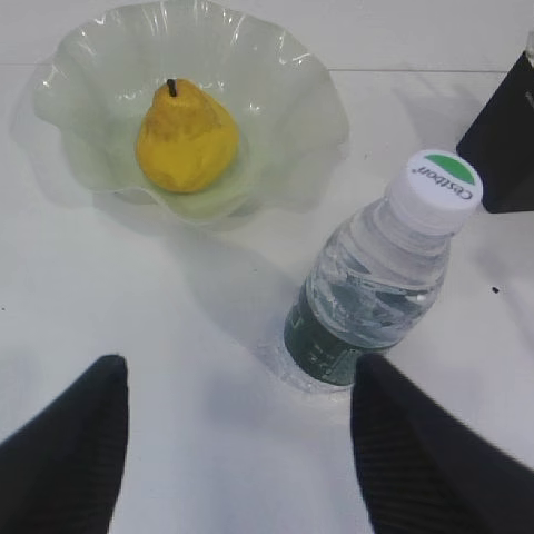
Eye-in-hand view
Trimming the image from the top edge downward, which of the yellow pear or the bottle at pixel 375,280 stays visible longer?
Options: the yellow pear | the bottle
the bottle
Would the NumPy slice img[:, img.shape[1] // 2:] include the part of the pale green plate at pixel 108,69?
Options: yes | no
no
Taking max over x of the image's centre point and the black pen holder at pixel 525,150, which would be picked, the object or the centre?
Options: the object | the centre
the object
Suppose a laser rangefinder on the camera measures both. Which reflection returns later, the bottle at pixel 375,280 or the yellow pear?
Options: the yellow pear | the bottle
the yellow pear
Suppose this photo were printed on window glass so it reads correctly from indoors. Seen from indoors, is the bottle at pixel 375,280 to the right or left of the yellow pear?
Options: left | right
right
